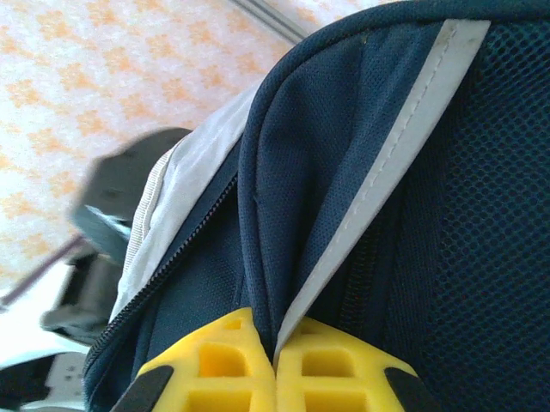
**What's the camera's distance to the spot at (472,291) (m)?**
Estimated at 0.091 m.

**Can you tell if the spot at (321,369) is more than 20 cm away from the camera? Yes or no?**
No.

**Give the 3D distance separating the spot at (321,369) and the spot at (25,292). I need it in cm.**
My estimate is 25.5 cm.

